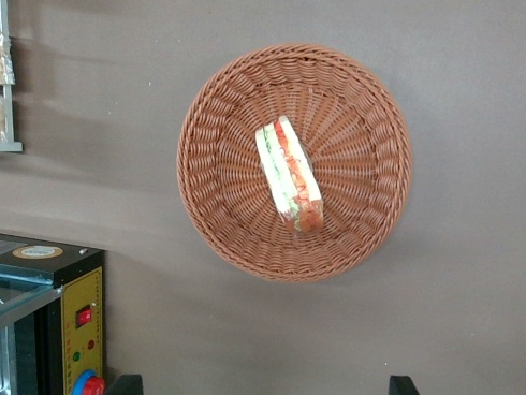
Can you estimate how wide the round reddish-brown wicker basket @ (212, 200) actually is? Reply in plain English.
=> The round reddish-brown wicker basket @ (212, 200) measures 11.4 inches across.
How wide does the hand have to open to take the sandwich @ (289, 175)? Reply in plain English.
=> The sandwich @ (289, 175) has a width of 2.0 inches.
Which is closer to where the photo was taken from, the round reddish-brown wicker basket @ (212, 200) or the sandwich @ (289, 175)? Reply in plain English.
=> Depth-wise, of the round reddish-brown wicker basket @ (212, 200) and the sandwich @ (289, 175), the nearer is the sandwich.
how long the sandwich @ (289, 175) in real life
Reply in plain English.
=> At its longest, the sandwich @ (289, 175) measures roughly 5.7 inches.
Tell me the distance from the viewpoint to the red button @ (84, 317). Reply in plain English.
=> From the viewpoint of this photo, the red button @ (84, 317) is 24.0 inches away.
